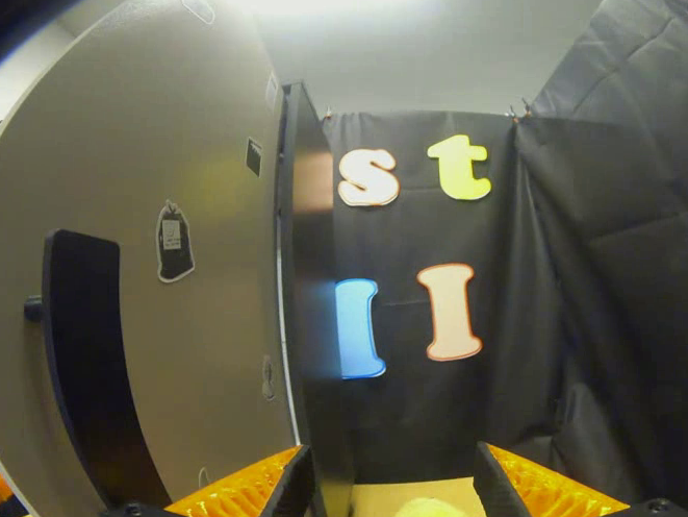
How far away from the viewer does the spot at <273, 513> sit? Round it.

about 3 inches

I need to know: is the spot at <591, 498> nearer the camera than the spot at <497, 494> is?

yes

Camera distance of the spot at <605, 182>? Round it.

about 22 inches

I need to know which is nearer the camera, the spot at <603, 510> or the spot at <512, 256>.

the spot at <603, 510>

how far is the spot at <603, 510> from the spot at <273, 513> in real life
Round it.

about 4 inches

